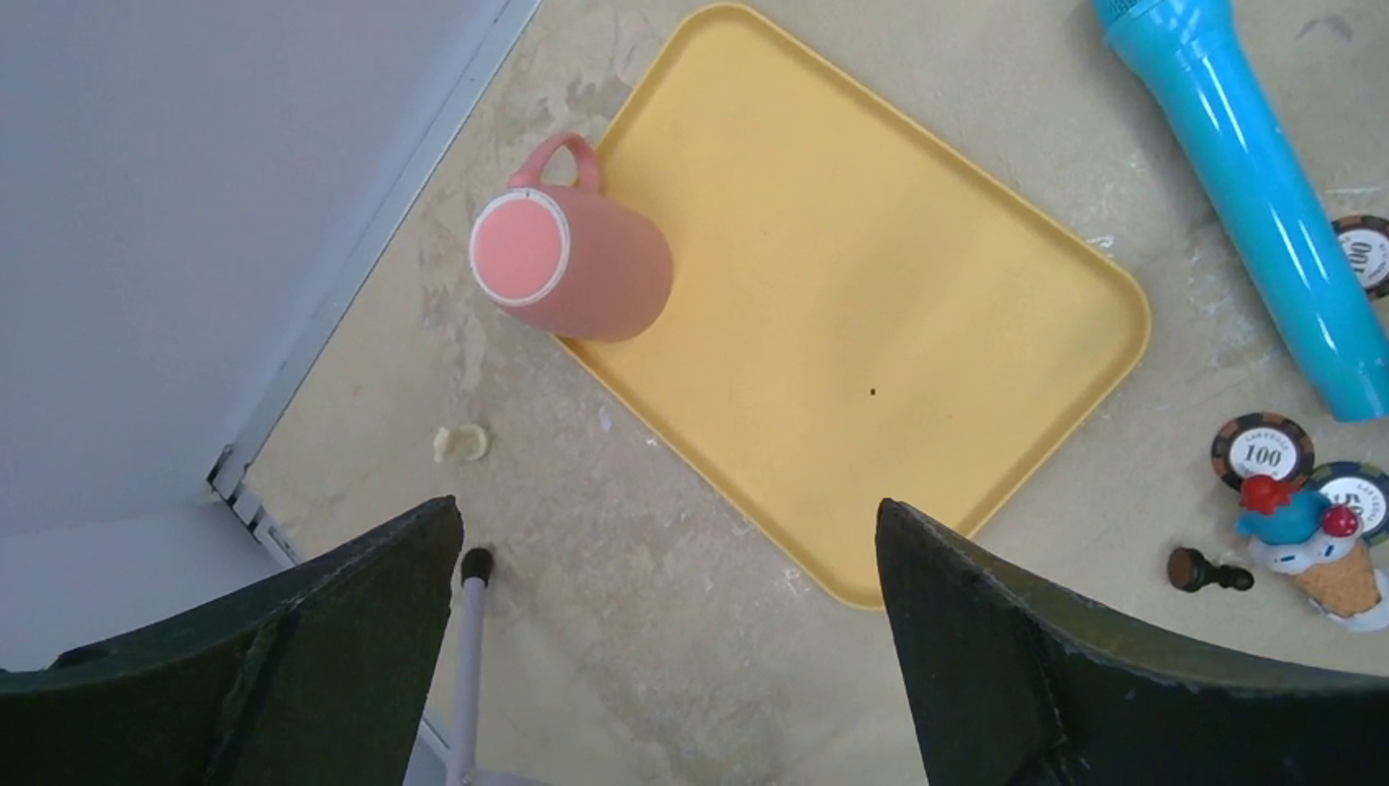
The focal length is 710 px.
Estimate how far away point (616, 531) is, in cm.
43.9
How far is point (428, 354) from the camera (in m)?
0.483
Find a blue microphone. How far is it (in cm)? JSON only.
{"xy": [1262, 213], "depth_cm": 30.1}
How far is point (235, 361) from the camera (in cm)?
51.2
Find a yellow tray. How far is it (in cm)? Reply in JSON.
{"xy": [918, 279], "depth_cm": 37.5}
